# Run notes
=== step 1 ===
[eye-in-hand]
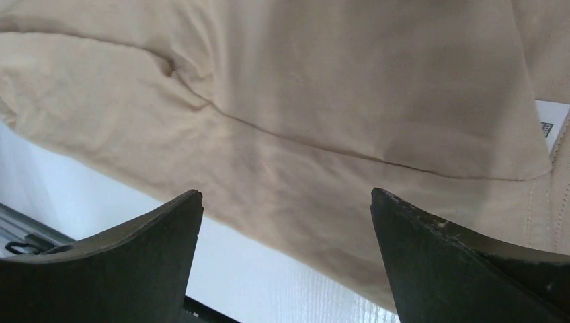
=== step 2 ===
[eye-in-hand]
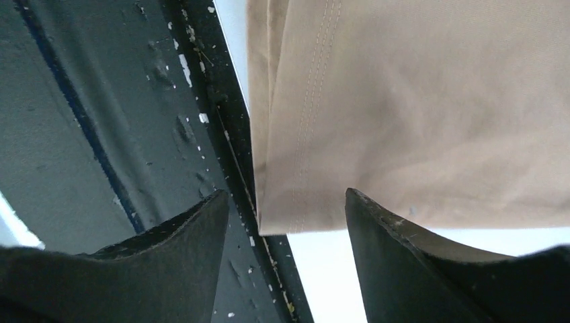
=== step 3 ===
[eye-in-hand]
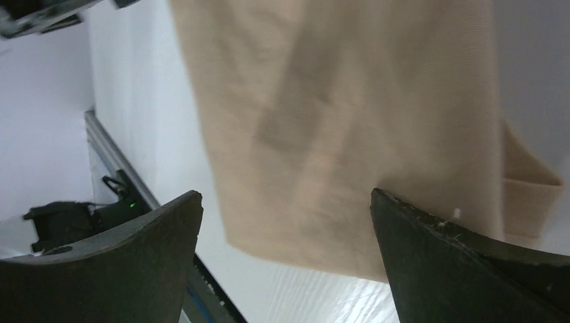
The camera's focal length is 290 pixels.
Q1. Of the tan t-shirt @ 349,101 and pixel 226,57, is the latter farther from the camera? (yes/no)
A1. Yes

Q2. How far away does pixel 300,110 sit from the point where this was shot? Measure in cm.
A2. 17.1 cm

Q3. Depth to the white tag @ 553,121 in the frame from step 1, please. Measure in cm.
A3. 12.0 cm

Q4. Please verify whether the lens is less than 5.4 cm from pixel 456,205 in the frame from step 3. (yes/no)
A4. No

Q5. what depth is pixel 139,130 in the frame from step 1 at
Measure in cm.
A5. 26.3 cm

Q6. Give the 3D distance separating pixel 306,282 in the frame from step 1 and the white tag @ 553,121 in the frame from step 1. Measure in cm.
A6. 17.7 cm

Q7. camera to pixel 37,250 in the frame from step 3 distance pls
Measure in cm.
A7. 36.9 cm

